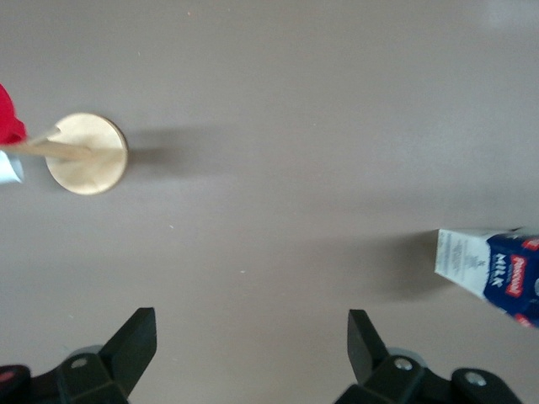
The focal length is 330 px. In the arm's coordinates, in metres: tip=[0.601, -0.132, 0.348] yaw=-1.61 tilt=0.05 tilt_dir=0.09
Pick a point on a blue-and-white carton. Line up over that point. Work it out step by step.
Blue-and-white carton: at (493, 263)
Going straight down, the gripper lands at: (267, 236)
Offset right in the image ≈ 0.278 m
Offset up in the image ≈ -0.022 m
Image right, in the arm's axes = (cos(yaw), sin(yaw)) = (cos(-1.61), sin(-1.61)) = (-0.039, -0.999)
Image up, in the arm's axes = (-sin(yaw), cos(yaw)) = (0.999, -0.039)
Move = offset right · image right + offset up · image up = 0.278 · (-0.039, -0.999) + (-0.022) · (0.999, -0.039) = (-0.033, -0.277) m
Target = tip + move = (0.601, -0.132) + (-0.033, -0.277) = (0.568, -0.409) m
Length of the move = √((-0.033)² + (-0.277)²) = 0.279 m
Lined up to begin with (within 0.02 m)? 0.279 ≥ 0.02, so no
